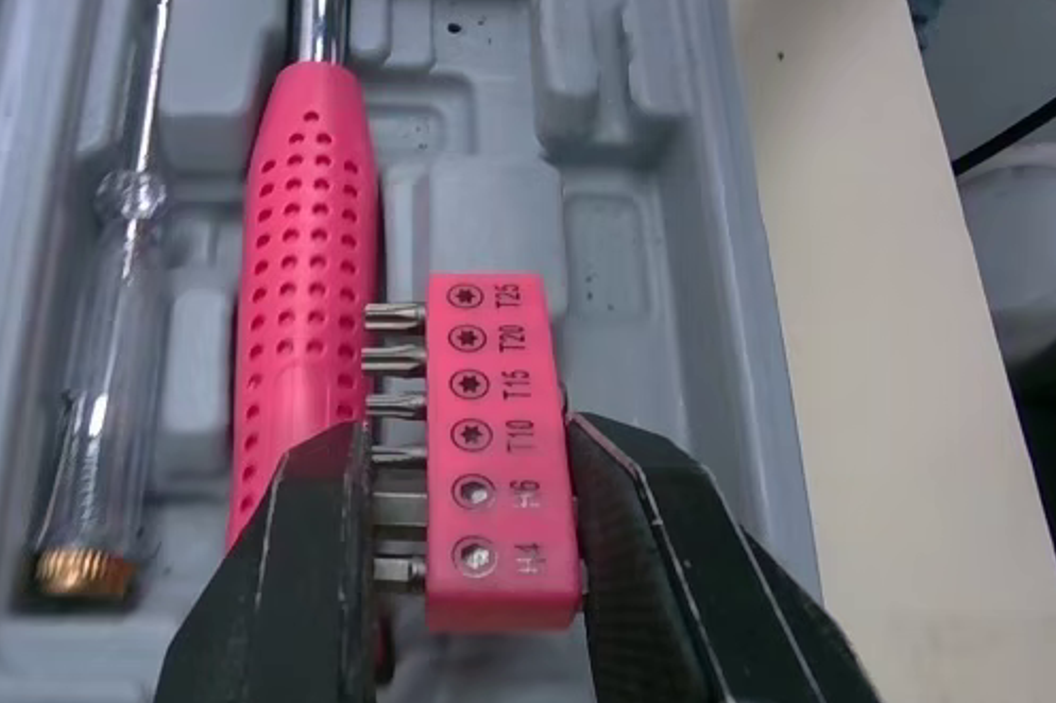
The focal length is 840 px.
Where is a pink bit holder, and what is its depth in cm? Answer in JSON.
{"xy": [506, 391], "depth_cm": 10.1}
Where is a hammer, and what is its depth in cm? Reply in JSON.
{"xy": [307, 255], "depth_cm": 12.8}
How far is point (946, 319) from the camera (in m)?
0.152
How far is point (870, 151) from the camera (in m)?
0.162
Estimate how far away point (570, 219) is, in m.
0.147
